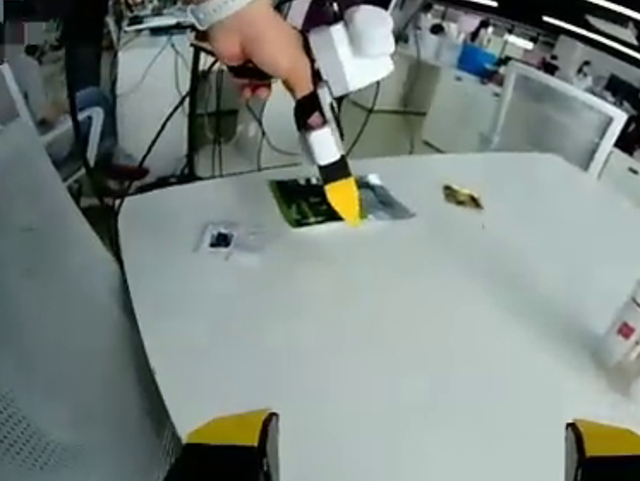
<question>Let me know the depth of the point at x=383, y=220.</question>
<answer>~0.419 meters.</answer>
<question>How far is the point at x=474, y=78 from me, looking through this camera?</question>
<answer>~2.397 meters.</answer>
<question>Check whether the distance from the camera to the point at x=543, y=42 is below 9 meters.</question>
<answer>Yes.</answer>
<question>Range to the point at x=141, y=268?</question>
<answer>~0.302 meters.</answer>
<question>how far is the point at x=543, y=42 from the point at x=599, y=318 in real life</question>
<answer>~5.449 meters.</answer>
